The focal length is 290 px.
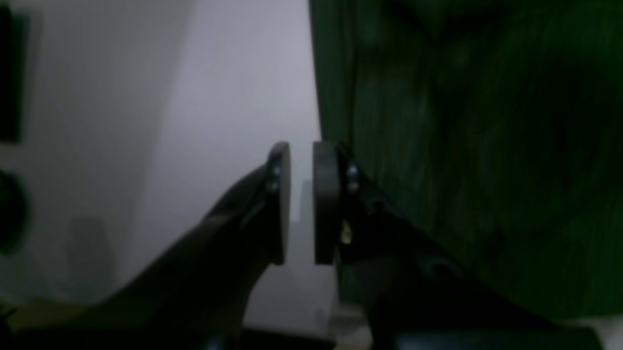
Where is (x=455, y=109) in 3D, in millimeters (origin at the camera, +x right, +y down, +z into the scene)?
(74, -34, 147)

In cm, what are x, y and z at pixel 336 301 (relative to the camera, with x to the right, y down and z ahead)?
(1.6, 8.2, 18.7)

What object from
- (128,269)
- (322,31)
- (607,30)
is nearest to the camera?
(607,30)

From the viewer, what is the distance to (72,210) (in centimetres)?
27.8

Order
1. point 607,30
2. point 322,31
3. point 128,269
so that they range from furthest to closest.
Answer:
point 128,269, point 322,31, point 607,30

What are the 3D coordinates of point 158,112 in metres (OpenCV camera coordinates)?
(-0.121, -0.050, 0.226)

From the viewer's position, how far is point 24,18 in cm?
27.7

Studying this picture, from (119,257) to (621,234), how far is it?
1.129ft

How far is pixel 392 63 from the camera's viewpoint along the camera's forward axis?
15.7 centimetres

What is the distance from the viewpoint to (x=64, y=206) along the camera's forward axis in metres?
0.282

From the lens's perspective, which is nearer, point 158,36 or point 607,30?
point 607,30

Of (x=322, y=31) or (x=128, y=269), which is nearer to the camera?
(x=322, y=31)

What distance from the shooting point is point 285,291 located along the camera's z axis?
0.200 metres

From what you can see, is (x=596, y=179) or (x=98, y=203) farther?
(x=98, y=203)

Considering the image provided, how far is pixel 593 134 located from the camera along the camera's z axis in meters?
0.128

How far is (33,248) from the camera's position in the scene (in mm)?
311

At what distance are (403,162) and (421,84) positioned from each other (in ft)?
0.139

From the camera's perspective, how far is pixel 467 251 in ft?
0.499

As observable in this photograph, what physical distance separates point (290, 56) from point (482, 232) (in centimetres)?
14.8

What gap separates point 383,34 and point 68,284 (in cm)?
37.4

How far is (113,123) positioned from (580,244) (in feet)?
1.074

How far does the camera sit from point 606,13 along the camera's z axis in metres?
0.122

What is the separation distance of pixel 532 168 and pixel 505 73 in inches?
1.87
